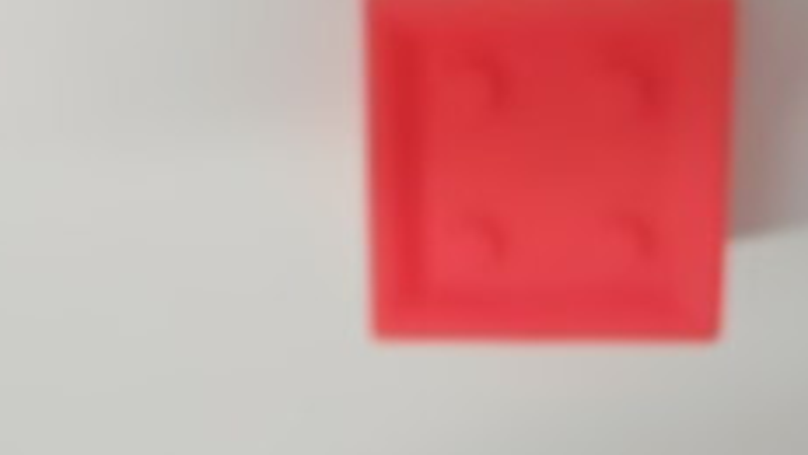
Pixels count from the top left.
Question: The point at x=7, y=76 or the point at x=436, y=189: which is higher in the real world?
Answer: point at x=436, y=189

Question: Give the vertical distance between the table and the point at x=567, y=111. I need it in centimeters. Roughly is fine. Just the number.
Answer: 5

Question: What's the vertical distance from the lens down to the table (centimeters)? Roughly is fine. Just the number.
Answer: 30

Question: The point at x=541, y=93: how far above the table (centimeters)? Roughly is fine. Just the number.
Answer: 5

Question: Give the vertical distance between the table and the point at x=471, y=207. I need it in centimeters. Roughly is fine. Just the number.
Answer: 5

